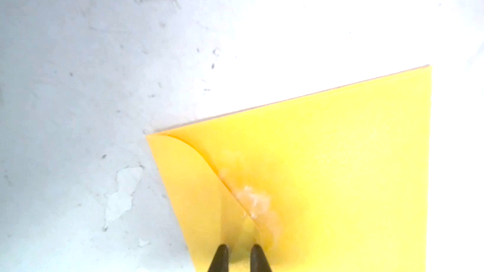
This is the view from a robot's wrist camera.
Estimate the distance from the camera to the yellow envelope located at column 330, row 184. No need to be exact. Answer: Somewhere near 9 centimeters.
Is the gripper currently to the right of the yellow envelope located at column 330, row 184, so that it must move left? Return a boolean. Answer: False
